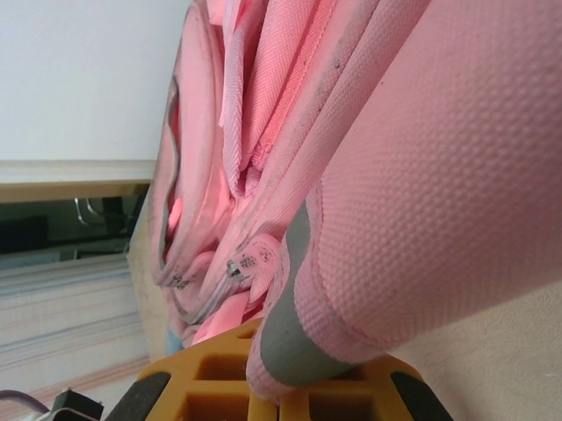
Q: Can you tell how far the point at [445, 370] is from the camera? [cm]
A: Roughly 20.1 centimetres
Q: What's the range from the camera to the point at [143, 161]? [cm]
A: Roughly 68.6 centimetres
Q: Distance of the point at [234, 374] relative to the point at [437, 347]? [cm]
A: Roughly 17.3 centimetres
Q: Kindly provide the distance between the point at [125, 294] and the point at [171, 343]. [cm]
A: Roughly 39.9 centimetres
